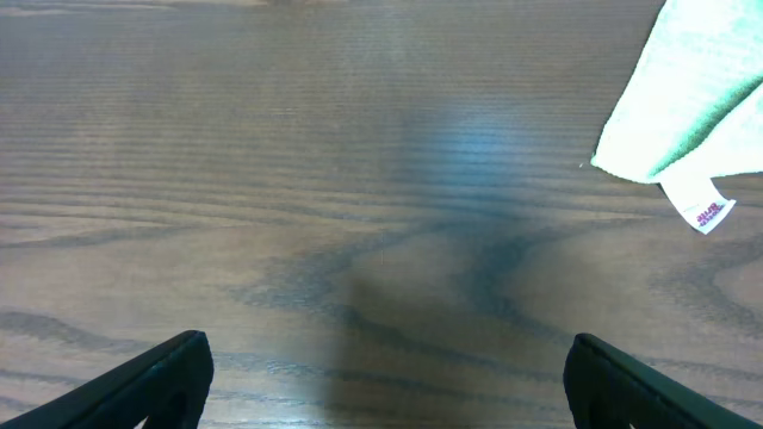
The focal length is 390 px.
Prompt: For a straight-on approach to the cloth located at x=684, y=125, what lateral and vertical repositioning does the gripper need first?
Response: Right 18.1 cm and up 2.0 cm.

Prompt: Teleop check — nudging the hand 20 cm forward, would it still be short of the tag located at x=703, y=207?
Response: No.

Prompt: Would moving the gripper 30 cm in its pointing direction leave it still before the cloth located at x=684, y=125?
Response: No.

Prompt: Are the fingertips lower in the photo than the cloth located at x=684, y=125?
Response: Yes.

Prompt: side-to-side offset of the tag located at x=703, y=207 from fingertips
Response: Right 17.5 cm.

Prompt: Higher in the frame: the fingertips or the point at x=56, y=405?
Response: The fingertips.

